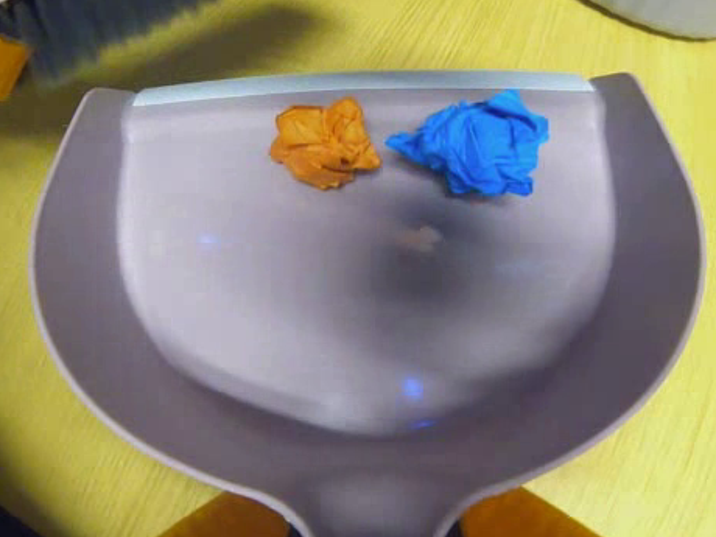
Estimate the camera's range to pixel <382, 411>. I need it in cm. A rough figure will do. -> about 15 cm
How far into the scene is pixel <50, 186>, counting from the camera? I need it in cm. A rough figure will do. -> about 14 cm
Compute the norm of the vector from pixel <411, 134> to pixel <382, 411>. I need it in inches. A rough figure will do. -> about 4 in
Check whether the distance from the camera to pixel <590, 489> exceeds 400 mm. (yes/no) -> no
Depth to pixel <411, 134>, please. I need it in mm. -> about 169 mm
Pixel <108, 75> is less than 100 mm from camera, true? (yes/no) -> no
